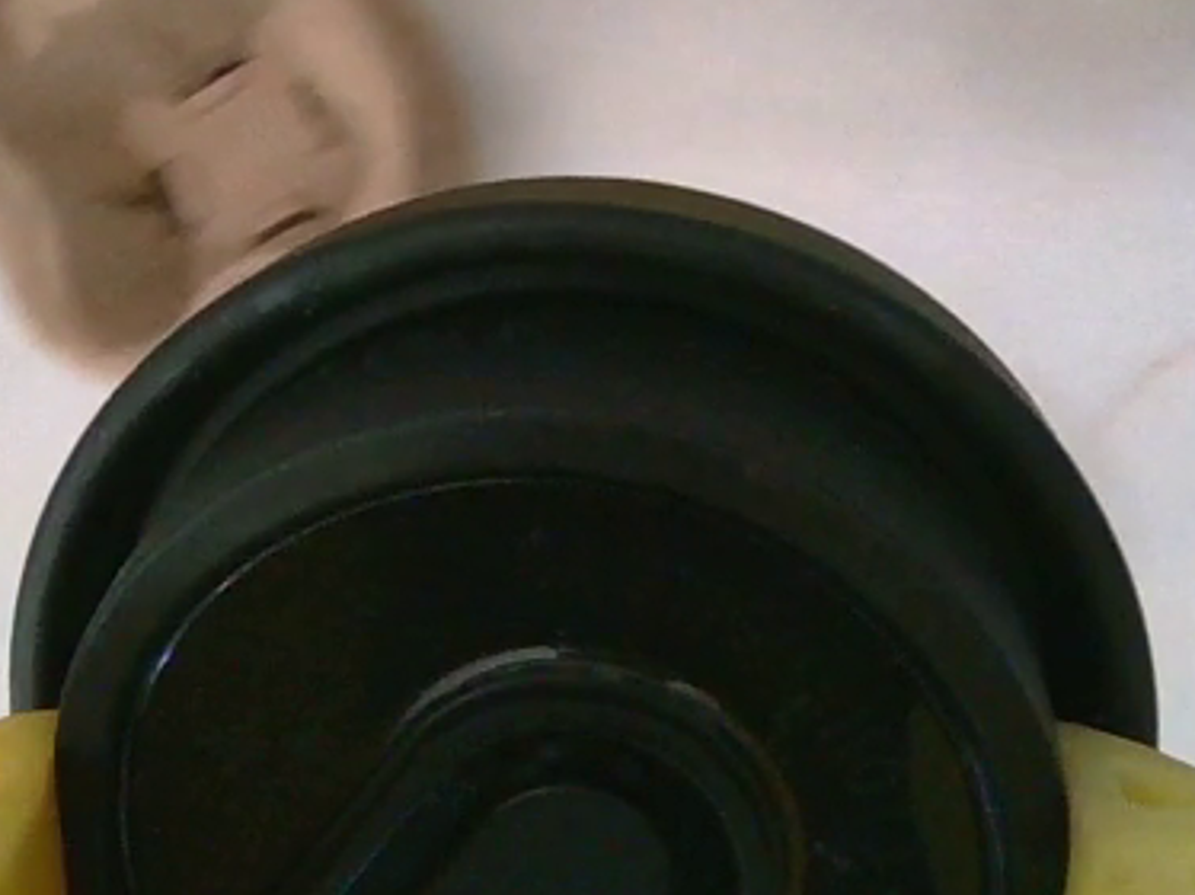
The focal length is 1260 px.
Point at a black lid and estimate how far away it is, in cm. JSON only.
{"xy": [570, 608], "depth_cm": 7.7}
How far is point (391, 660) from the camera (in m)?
0.079
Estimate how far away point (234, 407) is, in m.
0.089
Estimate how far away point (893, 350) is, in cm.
8.5
